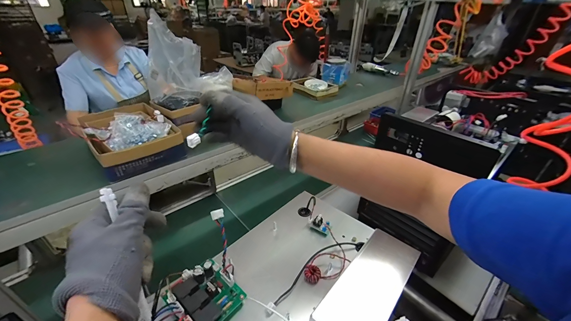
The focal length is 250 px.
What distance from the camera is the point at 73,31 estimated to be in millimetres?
1059

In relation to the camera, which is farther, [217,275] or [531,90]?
[531,90]

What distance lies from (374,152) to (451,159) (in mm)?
426

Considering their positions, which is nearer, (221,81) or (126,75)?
(221,81)

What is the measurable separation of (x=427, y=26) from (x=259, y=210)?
3.548ft

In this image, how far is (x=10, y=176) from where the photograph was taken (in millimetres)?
551

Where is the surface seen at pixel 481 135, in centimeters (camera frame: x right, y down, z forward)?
(73.1, -9.3, 91.8)

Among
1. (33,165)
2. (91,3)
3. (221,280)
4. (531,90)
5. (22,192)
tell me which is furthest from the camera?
(531,90)

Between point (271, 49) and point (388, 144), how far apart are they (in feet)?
4.766

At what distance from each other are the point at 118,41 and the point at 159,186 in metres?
1.038

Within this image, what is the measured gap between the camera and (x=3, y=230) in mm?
435

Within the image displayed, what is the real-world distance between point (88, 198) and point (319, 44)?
5.429 ft

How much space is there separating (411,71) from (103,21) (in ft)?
4.726

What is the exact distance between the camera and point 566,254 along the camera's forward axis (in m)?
0.198

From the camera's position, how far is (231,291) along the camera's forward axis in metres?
0.390

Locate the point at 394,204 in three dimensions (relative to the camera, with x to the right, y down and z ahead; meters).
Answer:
(0.162, 0.065, 0.367)

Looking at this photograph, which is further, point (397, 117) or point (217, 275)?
point (397, 117)

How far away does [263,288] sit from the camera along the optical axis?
48.6 cm

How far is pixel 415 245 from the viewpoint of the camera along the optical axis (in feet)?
2.564

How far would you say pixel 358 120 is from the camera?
1757mm

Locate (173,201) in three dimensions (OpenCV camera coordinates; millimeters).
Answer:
(-472, 175, 1044)

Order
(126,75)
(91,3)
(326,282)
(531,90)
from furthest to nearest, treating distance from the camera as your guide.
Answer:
(531,90)
(126,75)
(91,3)
(326,282)

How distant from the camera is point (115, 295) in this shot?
0.646ft
